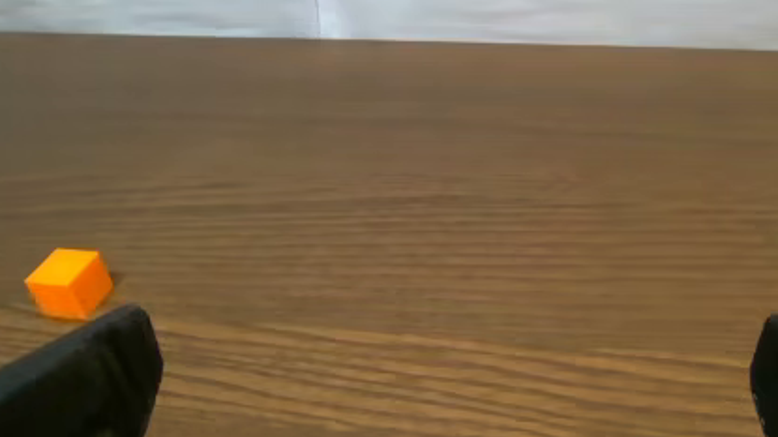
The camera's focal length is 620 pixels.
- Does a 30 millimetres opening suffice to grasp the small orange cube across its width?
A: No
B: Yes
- A
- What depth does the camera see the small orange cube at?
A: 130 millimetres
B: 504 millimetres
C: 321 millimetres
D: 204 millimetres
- C
